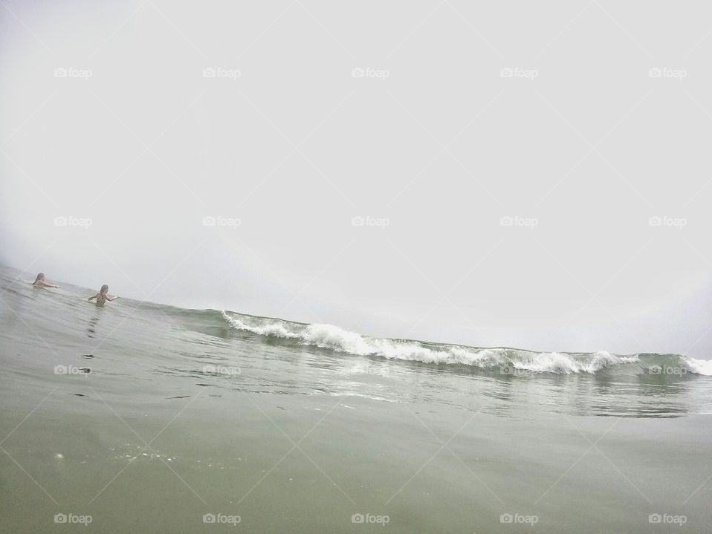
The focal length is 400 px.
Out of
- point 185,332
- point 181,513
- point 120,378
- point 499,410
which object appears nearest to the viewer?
point 181,513

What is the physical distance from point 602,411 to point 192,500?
7.92 meters

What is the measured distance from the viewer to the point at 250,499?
260cm

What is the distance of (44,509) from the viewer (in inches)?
86.2

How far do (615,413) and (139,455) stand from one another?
8.25 m

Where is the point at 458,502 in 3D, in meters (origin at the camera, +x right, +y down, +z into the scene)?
(0.77, 1.77, 2.95)

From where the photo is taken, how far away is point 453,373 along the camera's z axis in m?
12.0

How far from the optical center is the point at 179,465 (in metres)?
2.86

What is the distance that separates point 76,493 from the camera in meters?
2.37

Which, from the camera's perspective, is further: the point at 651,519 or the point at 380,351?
the point at 380,351

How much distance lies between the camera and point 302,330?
1522cm

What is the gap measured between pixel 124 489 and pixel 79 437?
91cm

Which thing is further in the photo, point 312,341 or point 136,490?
point 312,341

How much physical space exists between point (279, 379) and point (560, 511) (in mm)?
4706

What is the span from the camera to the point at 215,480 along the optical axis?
272cm

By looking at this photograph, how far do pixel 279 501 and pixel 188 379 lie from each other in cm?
348

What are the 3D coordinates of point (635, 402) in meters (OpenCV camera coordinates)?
(6.79, 3.32, 9.62)

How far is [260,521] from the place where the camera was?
2.38 m

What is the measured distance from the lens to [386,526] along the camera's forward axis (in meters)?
2.52

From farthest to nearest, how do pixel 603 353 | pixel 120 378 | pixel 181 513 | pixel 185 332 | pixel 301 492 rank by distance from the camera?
pixel 603 353, pixel 185 332, pixel 120 378, pixel 301 492, pixel 181 513

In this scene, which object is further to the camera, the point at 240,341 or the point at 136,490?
the point at 240,341

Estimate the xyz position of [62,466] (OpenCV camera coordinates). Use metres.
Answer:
(-1.94, 1.33, 2.61)

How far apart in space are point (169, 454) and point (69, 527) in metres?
0.92
